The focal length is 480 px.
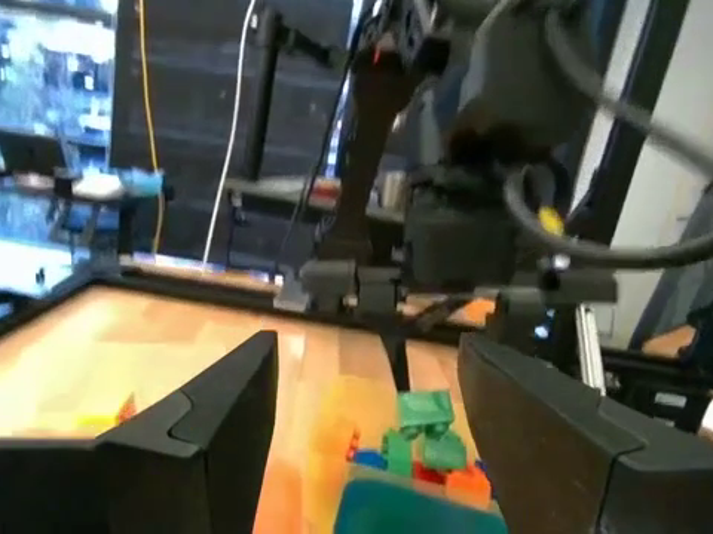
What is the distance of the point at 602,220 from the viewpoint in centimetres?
71.2

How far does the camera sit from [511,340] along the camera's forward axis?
28.7 centimetres

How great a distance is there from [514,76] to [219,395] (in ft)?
0.670

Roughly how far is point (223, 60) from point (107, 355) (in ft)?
9.508

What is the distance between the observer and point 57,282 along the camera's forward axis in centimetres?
64.9

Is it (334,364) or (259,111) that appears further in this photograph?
(259,111)

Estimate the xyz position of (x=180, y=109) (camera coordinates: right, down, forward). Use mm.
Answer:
(-1147, -1030, 3040)

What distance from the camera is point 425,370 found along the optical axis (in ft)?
2.139

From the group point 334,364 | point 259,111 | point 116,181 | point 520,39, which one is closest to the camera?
point 520,39

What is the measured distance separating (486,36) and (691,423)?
31.49 inches

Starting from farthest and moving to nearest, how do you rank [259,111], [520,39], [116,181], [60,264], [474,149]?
[60,264]
[116,181]
[259,111]
[474,149]
[520,39]

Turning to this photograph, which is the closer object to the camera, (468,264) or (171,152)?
(468,264)

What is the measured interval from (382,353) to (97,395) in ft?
1.215

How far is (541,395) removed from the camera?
0.076 metres

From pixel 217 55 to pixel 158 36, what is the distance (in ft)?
1.295

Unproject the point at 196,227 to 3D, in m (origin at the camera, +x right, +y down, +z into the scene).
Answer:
(-1.086, -0.267, 3.181)

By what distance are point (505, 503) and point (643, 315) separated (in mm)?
1558

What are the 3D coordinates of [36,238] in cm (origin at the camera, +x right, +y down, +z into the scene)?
(-208.1, -18.9, 293.6)

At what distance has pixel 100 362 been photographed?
49.9 cm

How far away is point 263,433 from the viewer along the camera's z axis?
8.8cm

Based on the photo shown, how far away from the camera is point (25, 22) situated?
283.7 cm

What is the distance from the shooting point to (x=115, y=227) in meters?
2.478

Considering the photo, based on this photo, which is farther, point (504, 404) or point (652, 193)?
point (652, 193)
